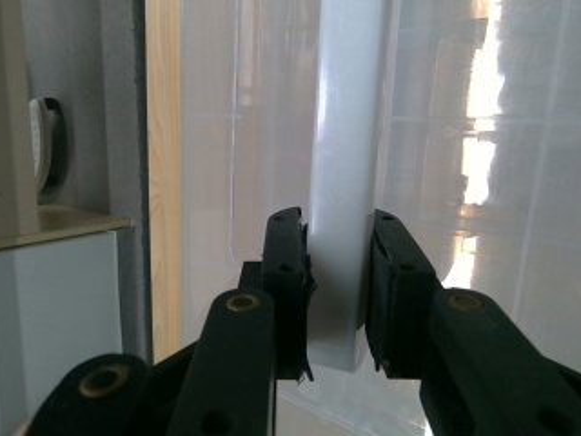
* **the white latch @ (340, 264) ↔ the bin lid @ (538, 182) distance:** 0.21 m
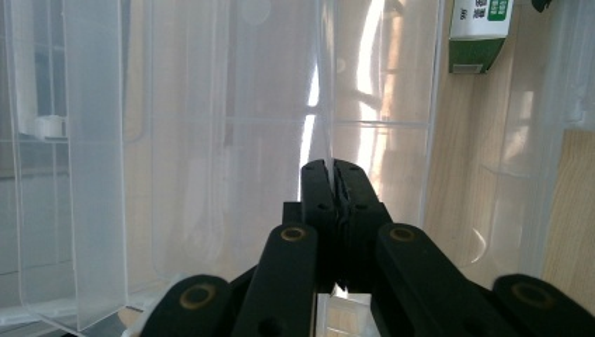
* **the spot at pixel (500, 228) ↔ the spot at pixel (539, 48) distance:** 0.14 m
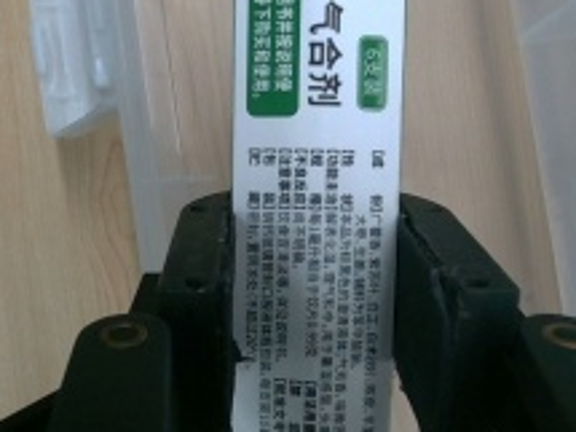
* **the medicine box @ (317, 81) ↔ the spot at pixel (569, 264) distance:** 0.23 m
